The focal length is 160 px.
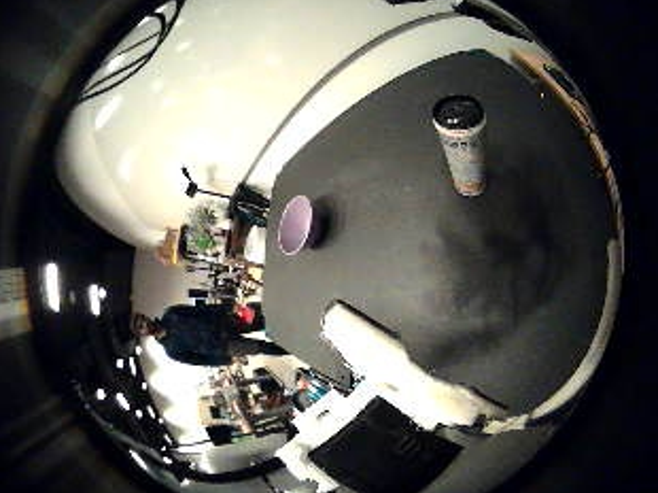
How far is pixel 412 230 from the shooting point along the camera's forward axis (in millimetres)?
281

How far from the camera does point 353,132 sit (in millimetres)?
450

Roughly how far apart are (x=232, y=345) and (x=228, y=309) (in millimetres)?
350

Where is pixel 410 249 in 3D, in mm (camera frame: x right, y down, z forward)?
(151, 6, 280)

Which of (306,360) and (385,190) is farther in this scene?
(306,360)

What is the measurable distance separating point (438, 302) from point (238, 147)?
1008 millimetres

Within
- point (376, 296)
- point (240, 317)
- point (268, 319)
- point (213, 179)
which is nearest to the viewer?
point (376, 296)

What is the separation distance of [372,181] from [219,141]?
81.1 cm

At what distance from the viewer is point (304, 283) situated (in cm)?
50.5

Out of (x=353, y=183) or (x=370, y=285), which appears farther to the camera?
(x=353, y=183)

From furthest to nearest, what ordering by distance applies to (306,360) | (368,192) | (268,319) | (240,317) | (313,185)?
(240,317), (268,319), (313,185), (306,360), (368,192)

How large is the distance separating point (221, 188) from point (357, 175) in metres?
1.086

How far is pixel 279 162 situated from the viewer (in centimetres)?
83.3

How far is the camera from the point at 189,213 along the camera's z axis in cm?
109.9

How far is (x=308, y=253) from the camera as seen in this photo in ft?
1.686

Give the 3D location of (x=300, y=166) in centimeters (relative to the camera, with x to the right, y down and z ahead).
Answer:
(-13.1, -36.1, 68.2)

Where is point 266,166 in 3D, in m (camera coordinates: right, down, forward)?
(-0.374, -0.471, 0.863)

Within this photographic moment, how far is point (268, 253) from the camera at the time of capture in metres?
0.759

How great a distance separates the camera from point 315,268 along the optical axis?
478 millimetres

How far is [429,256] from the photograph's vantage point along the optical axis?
0.251 m

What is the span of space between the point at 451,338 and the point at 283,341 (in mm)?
538

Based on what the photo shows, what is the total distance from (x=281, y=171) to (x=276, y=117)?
13.27 inches

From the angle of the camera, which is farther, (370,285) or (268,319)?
(268,319)
